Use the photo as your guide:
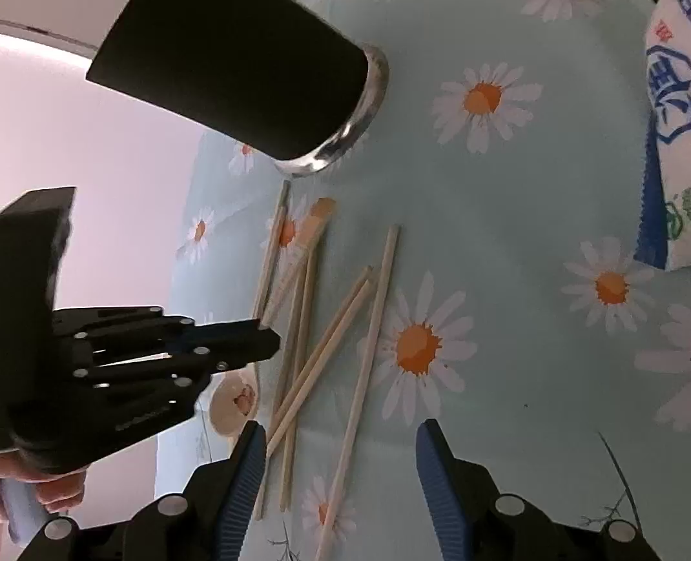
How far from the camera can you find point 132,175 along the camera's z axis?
139.2 cm

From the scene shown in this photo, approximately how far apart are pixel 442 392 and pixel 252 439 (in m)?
0.091

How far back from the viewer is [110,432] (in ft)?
0.404

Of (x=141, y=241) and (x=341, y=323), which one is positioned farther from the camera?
(x=141, y=241)

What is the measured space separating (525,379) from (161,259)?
154.6cm

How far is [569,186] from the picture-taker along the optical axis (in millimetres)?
144

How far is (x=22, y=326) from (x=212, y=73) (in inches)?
6.15

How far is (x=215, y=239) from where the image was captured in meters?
0.346

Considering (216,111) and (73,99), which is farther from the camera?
(73,99)

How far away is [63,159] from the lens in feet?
3.852

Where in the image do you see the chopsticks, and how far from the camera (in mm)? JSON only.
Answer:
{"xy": [363, 379], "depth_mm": 195}

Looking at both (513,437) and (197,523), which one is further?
(513,437)

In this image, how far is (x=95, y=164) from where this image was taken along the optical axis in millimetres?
1271

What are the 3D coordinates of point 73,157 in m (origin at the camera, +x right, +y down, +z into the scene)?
(-1.019, -0.507, 1.205)

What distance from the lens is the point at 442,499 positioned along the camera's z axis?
0.273ft

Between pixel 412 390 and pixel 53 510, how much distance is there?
212 millimetres

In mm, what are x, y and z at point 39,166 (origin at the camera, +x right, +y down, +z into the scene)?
(-1109, -468, 1098)

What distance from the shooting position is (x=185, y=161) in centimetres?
157.8
